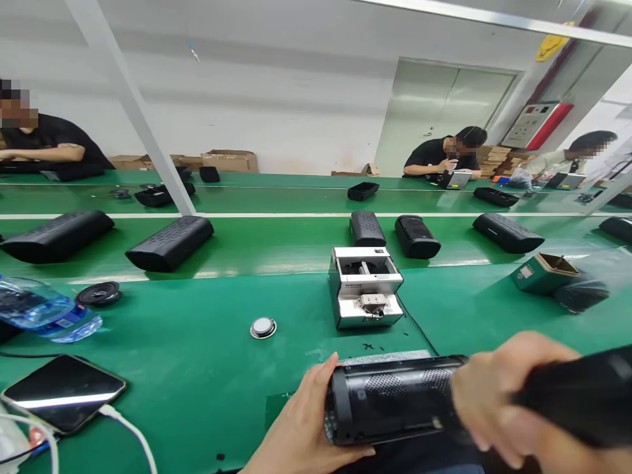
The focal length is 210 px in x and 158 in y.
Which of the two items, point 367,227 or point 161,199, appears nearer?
point 367,227

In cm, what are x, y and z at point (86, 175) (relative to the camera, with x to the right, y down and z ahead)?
(-142.4, -51.4, 140.4)

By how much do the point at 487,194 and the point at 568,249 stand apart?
704 millimetres

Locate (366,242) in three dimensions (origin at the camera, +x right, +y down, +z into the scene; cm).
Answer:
(15.4, 2.3, 61.5)

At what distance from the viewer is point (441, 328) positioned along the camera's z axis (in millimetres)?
437

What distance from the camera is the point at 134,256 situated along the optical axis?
0.557 meters

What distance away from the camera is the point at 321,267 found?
2.102 feet

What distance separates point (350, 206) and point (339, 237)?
0.497 m

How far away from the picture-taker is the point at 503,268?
26.06 inches

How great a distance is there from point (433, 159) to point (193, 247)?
2.054 meters

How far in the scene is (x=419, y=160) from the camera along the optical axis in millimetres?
1811

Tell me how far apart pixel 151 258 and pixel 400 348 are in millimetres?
643

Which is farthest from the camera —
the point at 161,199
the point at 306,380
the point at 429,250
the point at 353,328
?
the point at 161,199

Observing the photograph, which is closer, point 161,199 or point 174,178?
point 174,178

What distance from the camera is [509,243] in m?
0.739

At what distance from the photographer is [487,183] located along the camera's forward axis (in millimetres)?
1647

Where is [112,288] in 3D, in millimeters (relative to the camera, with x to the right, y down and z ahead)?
(-454, 154, 500)

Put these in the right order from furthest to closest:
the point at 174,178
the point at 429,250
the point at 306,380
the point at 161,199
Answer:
the point at 161,199
the point at 174,178
the point at 429,250
the point at 306,380

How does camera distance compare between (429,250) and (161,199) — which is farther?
(161,199)

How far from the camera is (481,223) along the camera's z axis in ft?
2.798

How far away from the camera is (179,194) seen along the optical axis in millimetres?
802

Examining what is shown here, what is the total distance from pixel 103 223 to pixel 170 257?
41.3cm

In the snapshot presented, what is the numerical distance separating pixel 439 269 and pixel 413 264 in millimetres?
88
